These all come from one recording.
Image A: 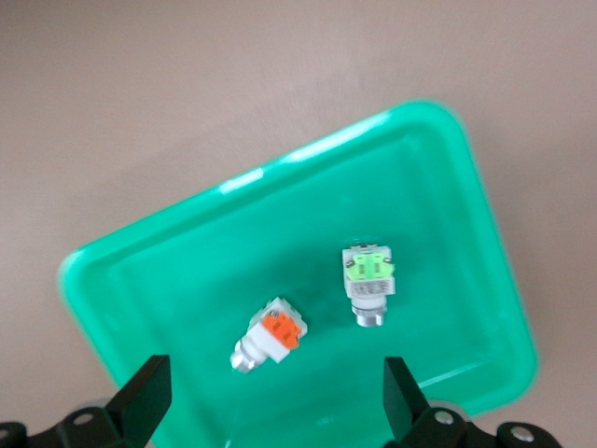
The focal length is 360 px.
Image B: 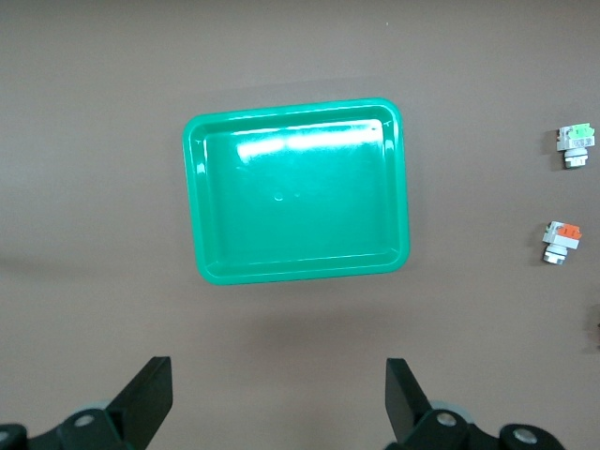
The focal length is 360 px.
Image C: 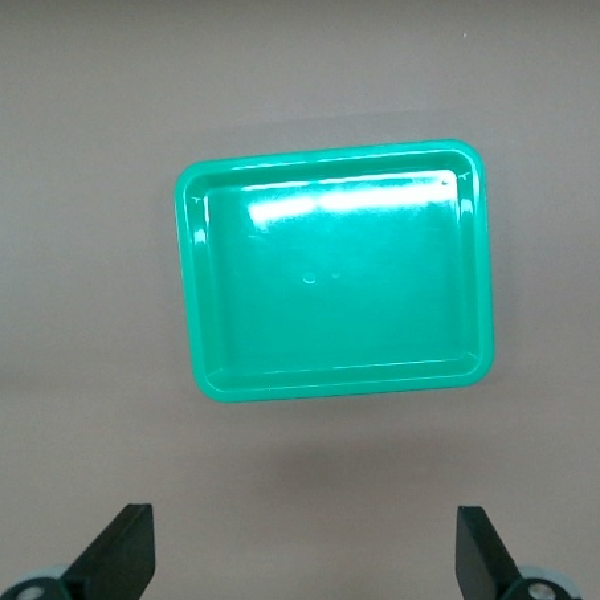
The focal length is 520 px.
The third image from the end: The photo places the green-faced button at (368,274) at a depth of 278 mm.
